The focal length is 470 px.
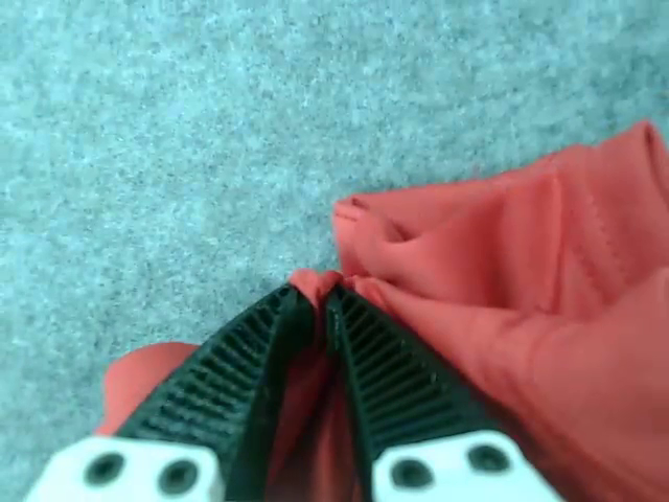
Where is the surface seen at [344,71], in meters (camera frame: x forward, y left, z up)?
(0.131, -0.004, 0.047)

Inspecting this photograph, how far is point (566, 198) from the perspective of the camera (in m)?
0.12

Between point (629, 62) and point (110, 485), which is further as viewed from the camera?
point (629, 62)

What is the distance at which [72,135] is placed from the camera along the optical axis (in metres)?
0.15

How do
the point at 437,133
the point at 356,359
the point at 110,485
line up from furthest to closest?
1. the point at 437,133
2. the point at 356,359
3. the point at 110,485

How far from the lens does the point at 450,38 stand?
0.410ft

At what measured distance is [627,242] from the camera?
109mm

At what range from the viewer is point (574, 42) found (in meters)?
0.12

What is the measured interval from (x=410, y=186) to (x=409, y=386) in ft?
0.18

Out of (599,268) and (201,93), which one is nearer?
(599,268)

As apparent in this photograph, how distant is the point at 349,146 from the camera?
5.15 inches

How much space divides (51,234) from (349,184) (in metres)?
0.09

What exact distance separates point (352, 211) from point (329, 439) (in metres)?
0.06

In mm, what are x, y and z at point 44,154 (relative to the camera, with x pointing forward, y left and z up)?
(149, 89, 28)

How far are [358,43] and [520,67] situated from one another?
43 mm

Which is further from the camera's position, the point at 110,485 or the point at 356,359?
the point at 356,359

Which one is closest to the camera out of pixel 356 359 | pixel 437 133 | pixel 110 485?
pixel 110 485

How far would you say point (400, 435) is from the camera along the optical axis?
0.269 ft

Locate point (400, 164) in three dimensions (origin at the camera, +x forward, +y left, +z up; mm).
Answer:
(128, -19, 21)

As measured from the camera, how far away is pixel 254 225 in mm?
136

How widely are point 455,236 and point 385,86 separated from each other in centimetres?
4.5

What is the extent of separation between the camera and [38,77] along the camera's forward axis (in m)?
0.15

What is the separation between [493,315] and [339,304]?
0.04 meters
